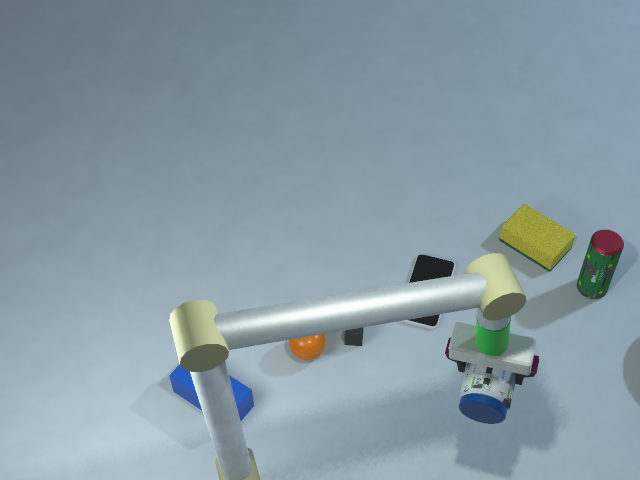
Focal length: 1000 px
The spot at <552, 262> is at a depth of 174cm.
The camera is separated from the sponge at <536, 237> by 175cm.
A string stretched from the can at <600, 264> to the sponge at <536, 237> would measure 15cm.
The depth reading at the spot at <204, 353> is 109cm.
